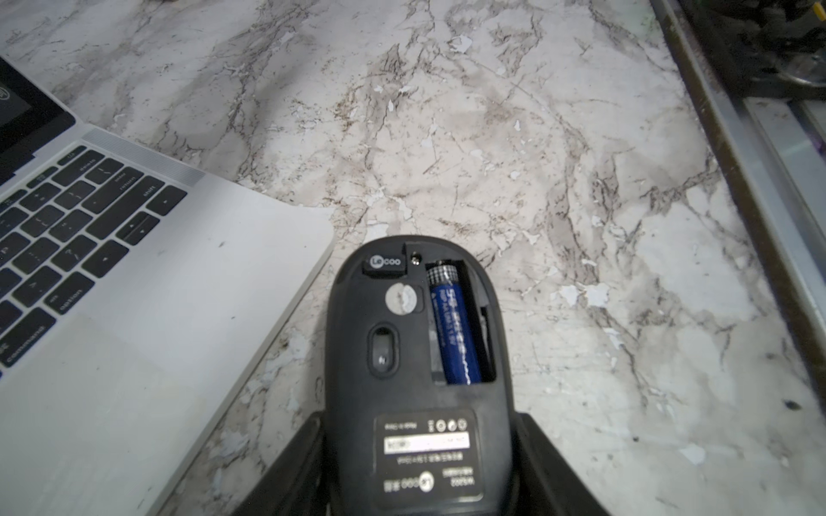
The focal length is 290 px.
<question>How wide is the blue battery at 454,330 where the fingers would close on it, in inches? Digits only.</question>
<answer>0.4</answer>
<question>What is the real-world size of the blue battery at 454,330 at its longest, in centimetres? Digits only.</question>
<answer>3.6</answer>
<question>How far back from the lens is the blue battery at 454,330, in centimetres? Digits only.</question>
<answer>8.8</answer>
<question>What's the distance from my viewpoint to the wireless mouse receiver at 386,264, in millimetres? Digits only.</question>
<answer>96</answer>
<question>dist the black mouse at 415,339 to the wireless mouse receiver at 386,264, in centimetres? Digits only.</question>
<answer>2.5</answer>
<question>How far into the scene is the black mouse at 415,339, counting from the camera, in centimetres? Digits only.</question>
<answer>8.6</answer>
